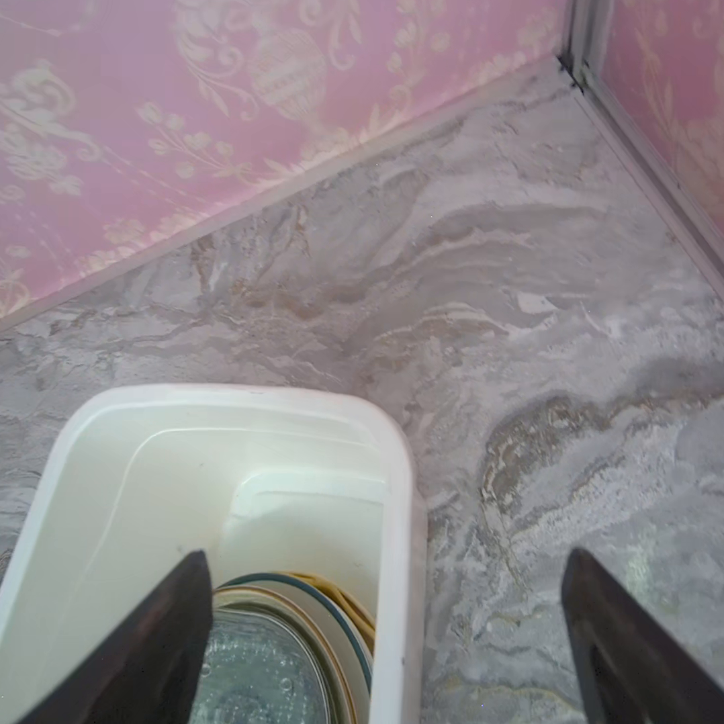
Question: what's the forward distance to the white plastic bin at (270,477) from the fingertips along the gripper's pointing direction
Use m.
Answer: 0.257 metres

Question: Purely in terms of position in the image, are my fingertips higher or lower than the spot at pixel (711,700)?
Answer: higher

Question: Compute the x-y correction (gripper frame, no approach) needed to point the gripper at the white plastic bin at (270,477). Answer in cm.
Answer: left by 10.7 centimetres, then down by 22.7 centimetres

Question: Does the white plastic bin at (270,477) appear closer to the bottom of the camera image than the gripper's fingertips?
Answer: no

